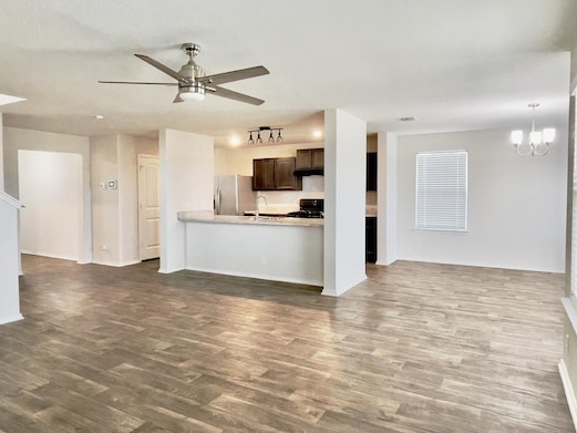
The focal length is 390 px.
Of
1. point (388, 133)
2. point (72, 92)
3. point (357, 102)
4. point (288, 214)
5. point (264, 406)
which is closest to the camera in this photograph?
point (264, 406)

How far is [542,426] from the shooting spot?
2.43 meters

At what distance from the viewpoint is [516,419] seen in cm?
250

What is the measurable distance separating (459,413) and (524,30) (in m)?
2.47

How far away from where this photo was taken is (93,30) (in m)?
2.42

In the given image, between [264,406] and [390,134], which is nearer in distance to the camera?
[264,406]

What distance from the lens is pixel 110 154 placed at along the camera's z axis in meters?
7.16

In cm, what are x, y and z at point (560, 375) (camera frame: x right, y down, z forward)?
(199, 117, 305)

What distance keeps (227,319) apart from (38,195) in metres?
6.39

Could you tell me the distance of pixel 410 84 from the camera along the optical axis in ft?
12.8

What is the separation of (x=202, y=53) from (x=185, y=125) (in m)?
3.47

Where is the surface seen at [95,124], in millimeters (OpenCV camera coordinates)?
(-3012, -1438, 5966)

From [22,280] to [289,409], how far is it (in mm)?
5378

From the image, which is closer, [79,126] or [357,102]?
[357,102]

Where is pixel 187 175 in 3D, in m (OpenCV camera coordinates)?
(-1.82, -0.74, 7.02)

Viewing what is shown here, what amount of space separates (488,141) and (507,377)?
5.11 m

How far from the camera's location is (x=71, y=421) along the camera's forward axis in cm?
237

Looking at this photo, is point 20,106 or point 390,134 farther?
point 390,134

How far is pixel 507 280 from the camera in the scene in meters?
6.20

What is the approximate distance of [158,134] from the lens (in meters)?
7.03

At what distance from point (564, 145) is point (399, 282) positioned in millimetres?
3565

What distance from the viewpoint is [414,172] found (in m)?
7.76

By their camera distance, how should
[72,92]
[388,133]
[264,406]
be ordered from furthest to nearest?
[388,133] > [72,92] > [264,406]
